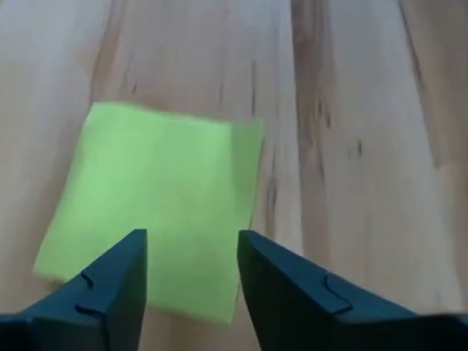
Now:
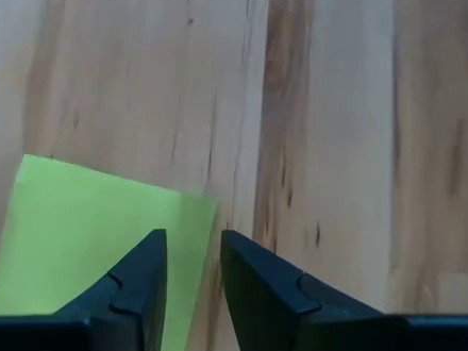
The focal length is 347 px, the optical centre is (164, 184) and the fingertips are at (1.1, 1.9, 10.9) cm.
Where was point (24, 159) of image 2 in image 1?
[93, 107]
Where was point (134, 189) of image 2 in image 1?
[188, 127]
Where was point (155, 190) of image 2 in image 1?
[208, 126]
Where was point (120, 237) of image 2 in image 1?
[177, 165]
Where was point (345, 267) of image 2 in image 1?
[390, 171]
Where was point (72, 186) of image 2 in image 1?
[135, 122]
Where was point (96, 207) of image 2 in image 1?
[155, 141]
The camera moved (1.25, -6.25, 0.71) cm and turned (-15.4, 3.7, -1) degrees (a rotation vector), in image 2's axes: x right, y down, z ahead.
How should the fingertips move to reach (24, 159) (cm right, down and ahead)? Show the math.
Same point in image 1: (93, 107)
Lens distortion: small
With the camera's turn undone = (93, 107) rotated by (15.4, -3.7, 1) degrees = (63, -4)
Parallax in y = -4 - 159 = -163 px
Pixels from centre = -4 - 184 = -188 px
Depth = (focal length * move down - pixels from centre * move ahead) / parallax = (347 * (-6.25) - (-188) * 0.71) / (-163) = (-2168.75 - (-133.48)) / (-163) = -2035.27 / (-163) = 12.5 cm
Right of the camera = (x - centre x) * depth / focal length = (24 - 164) * 12.5 / 347 = -5.0 cm
Down from the camera = (y - centre y) * depth / focal length = (159 - 184) * 12.5 / 347 = -0.9 cm
From the fingertips = (right, down, depth) - fingertips = (-5.0, -0.9, 12.5) - (1.1, 1.9, 10.9) = (-6.1, -2.8, 1.6) cm
Between the fingers? no
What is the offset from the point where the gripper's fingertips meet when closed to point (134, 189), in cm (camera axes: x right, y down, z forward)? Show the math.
Same point in image 1: (188, 127)
Lens distortion: small
With the camera's turn undone = (188, 127) rotated by (15.4, -3.7, 1) degrees = (168, 25)
Parallax in y = 25 - 189 = -164 px
Pixels from centre = 25 - 184 = -159 px
Depth = (focal length * move down - pixels from centre * move ahead) / parallax = (347 * (-6.25) - (-159) * 0.71) / (-164) = (-2168.75 - (-112.89)) / (-164) = -2055.86 / (-164) = 12.5 cm
Right of the camera = (x - centre x) * depth / focal length = (134 - 164) * 12.5 / 347 = -1.1 cm
Down from the camera = (y - centre y) * depth / focal length = (189 - 184) * 12.5 / 347 = 0.2 cm
From the fingertips = (right, down, depth) - fingertips = (-1.1, 0.2, 12.5) - (1.1, 1.9, 10.9) = (-2.2, -1.7, 1.6) cm
Between the fingers? no
